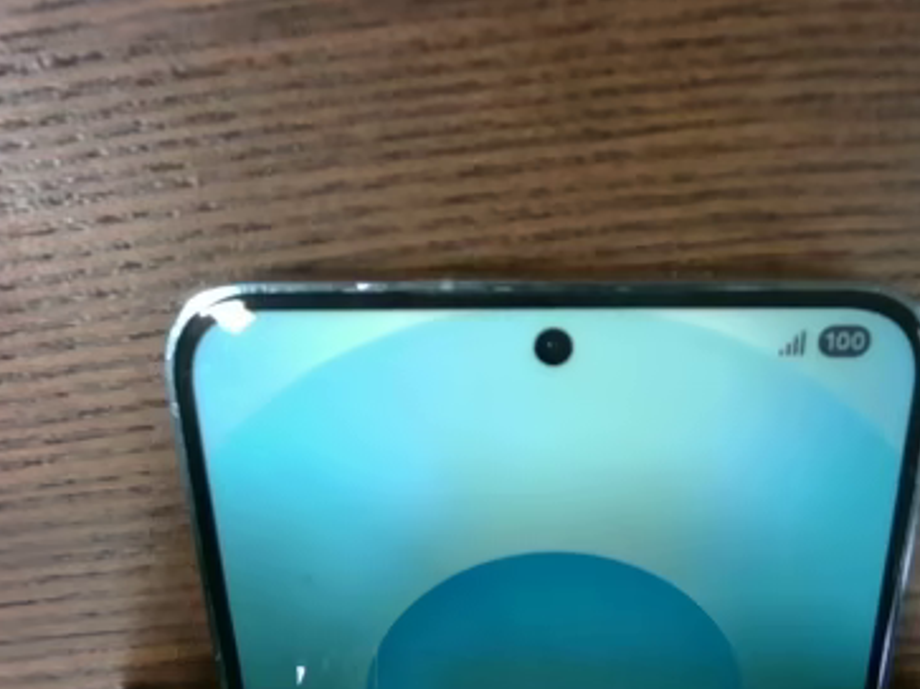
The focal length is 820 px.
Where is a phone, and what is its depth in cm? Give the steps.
Position in the image: (551, 490)
Endpoints: (206, 595), (898, 595)
Size in the image = 898 − 206 = 692 px
True size ≈ 7.5 cm
Depth = focal length × true size ÷ size in the image = 820 × 7.5 ÷ 692 = 8.9 cm
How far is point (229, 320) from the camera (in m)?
0.077
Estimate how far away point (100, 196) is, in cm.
7.9
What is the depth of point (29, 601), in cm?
9.4
